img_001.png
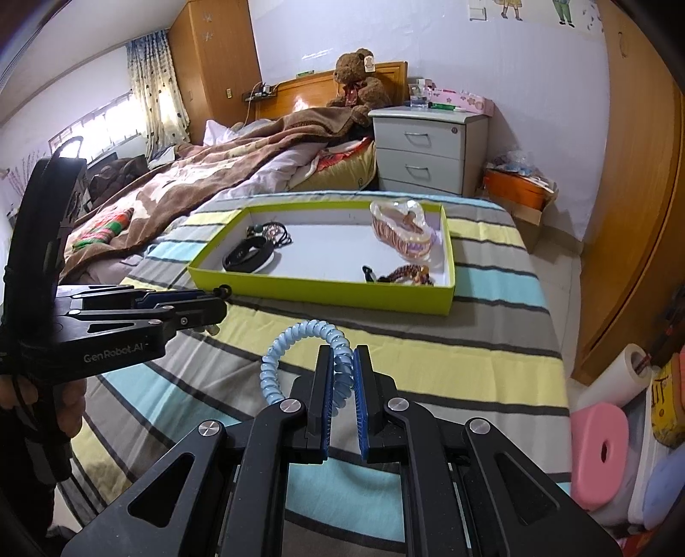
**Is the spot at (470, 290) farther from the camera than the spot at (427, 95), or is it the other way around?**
spot at (427, 95)

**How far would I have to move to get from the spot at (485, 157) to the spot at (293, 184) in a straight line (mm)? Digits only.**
929

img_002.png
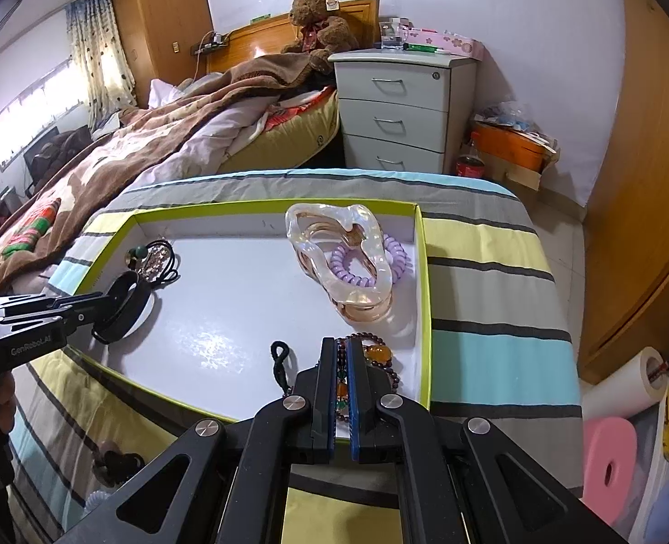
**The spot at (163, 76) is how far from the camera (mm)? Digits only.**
1348

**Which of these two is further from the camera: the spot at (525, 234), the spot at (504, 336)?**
spot at (525, 234)

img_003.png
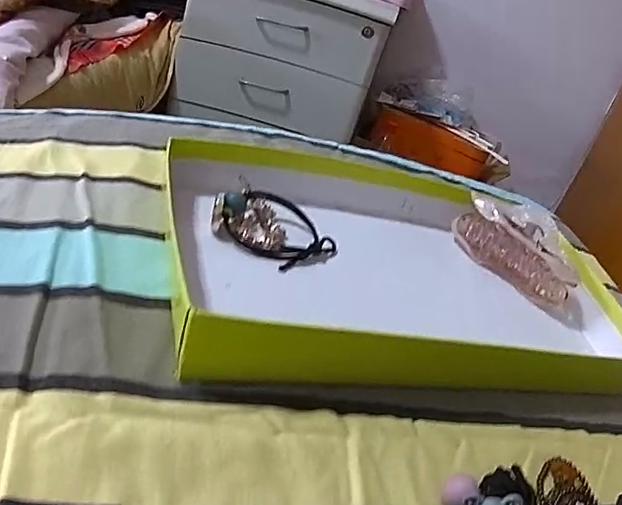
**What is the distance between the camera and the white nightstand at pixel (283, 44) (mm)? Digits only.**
983

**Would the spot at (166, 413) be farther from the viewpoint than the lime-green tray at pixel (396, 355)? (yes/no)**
no

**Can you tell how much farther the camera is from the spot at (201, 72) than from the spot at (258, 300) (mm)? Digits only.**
797

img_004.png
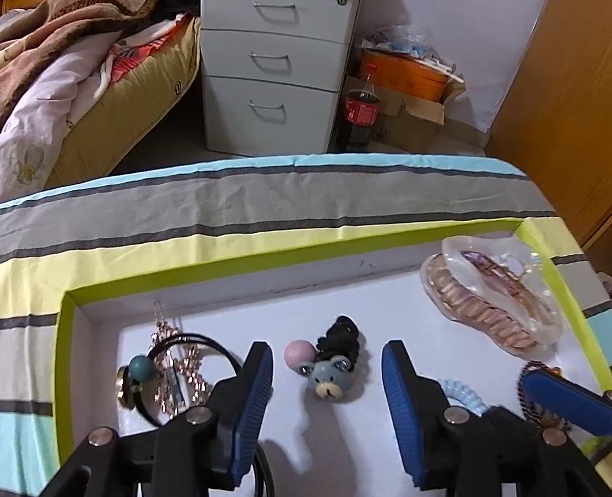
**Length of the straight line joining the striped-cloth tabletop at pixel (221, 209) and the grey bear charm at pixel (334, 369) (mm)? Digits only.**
125

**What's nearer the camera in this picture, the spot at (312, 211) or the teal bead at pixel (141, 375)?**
teal bead at pixel (141, 375)

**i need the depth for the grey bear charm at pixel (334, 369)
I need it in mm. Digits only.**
136

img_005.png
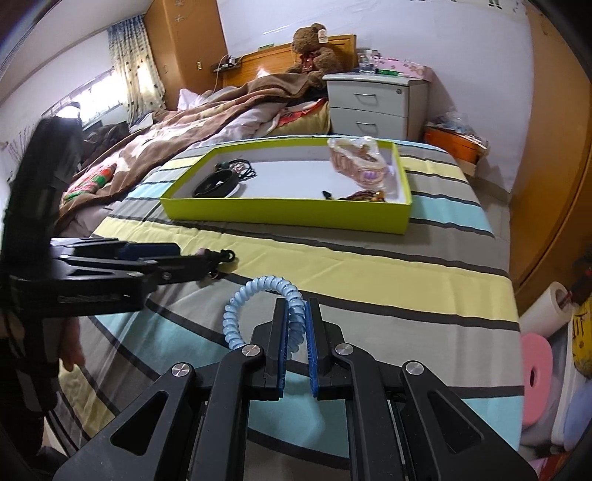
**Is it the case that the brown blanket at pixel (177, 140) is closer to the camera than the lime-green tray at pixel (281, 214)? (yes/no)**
no

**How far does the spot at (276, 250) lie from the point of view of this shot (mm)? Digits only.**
196

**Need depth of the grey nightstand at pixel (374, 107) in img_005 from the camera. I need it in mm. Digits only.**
788

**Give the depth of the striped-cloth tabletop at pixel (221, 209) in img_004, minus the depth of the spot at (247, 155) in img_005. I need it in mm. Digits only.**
-118

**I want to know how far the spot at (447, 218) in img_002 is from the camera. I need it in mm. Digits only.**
217

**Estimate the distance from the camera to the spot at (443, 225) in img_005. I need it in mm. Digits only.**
187

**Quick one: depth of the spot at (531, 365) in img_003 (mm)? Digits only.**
233

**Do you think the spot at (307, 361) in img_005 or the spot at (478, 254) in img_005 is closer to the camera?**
spot at (307, 361) in img_005

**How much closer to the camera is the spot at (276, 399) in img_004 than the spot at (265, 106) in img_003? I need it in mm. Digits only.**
914

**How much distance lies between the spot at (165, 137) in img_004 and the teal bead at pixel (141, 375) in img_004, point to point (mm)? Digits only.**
1060

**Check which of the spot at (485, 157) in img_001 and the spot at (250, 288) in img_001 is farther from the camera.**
spot at (485, 157) in img_001

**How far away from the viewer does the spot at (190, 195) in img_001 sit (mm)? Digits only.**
709

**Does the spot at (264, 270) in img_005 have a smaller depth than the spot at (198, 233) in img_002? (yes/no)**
yes

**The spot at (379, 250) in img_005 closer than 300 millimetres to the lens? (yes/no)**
yes

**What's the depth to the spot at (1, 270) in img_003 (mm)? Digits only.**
208

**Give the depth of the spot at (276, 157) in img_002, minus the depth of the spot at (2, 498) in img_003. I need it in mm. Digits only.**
668

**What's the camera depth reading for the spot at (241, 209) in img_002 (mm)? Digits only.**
211

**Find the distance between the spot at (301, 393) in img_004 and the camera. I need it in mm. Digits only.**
146

